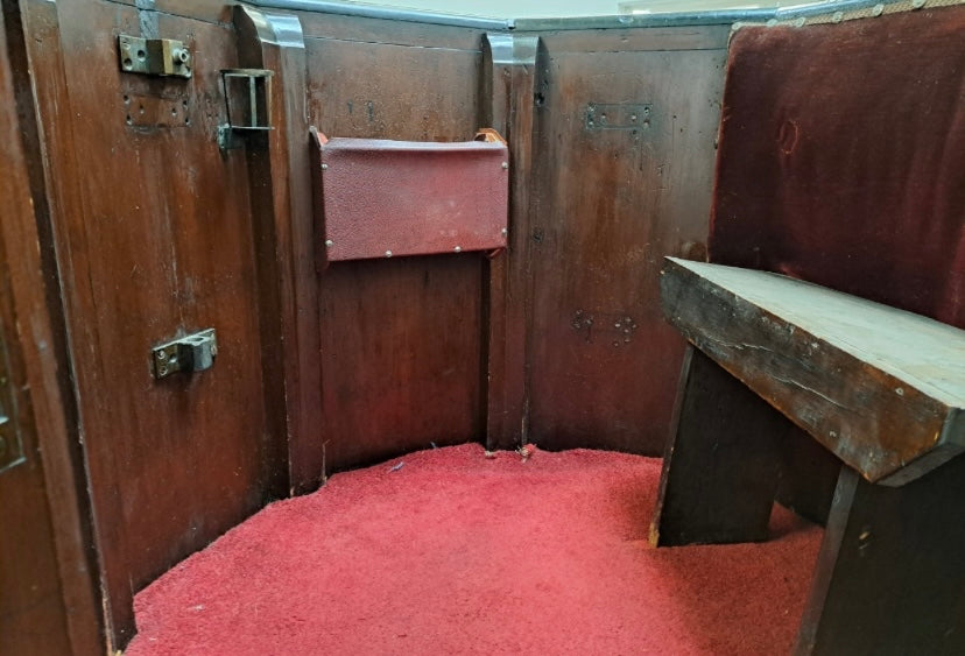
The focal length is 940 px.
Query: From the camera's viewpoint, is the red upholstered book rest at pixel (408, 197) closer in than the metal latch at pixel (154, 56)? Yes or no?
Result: no
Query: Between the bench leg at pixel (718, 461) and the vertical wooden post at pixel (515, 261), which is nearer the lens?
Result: The bench leg.
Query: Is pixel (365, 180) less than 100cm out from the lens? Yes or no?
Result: no
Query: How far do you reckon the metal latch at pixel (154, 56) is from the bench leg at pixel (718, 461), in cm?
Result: About 138.5cm apart.
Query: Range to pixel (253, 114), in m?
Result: Approximately 1.924m.
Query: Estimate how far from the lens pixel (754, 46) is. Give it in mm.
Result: Estimated at 1869mm.
